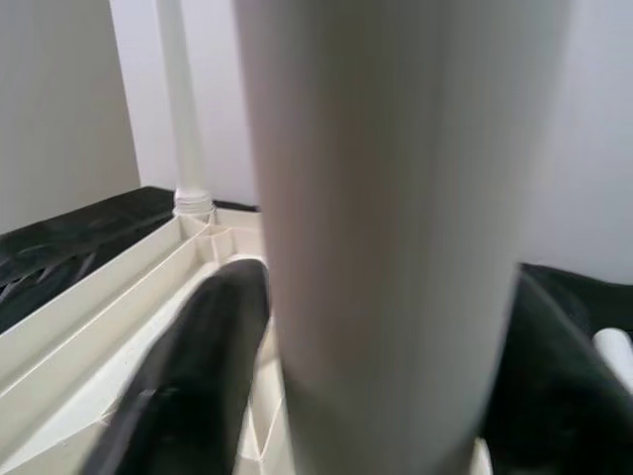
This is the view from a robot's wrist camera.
Q1. Need the closer of the spot at pixel column 236, row 319 and the spot at pixel column 491, row 18 to the camera. Tell me briefly.
A1. It's the spot at pixel column 491, row 18.

Q2. Is the spot at pixel column 250, row 277 in front of the spot at pixel column 231, row 446, as seen from the camera? (yes/no)
A2. no

Q3. Depth reading at the spot at pixel column 464, row 44 in inches? Round it. Tell me briefly.
A3. It's about 2 inches away.

